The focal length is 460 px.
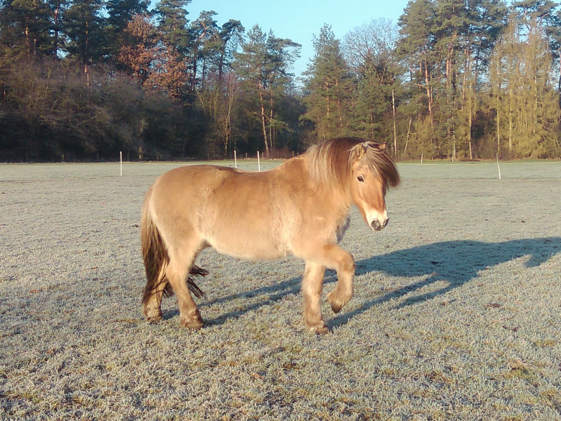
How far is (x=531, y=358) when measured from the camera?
3.92m

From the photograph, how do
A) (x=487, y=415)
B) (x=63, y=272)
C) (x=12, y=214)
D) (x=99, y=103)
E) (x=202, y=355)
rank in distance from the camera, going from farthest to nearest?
1. (x=99, y=103)
2. (x=12, y=214)
3. (x=63, y=272)
4. (x=202, y=355)
5. (x=487, y=415)

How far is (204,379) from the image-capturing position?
3.56m

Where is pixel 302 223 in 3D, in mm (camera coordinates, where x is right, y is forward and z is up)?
(218, 4512, -127)

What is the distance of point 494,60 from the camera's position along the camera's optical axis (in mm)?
50250

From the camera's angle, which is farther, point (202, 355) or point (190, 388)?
point (202, 355)

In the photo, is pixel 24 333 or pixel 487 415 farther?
pixel 24 333

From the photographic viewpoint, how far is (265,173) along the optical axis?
5.00 meters

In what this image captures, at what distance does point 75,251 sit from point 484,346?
6832 millimetres

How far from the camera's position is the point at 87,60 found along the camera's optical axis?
55.6 meters

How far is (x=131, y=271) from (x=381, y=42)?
172ft

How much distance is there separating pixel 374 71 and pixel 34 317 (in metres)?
50.1

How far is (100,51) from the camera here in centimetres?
5588

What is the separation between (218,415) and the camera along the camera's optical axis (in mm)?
3049

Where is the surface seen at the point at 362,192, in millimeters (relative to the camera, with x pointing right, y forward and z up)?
(764, 4289, 164)

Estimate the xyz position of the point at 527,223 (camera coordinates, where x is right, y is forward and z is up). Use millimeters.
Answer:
(6045, 11352, -319)

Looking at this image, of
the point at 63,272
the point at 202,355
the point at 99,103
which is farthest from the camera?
the point at 99,103

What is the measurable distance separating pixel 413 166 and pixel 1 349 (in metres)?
42.7

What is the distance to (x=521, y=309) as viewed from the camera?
206 inches

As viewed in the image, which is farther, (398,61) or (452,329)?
(398,61)

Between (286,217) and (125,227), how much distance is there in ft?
23.9

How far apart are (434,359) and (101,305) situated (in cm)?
369

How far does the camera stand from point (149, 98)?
55281 millimetres
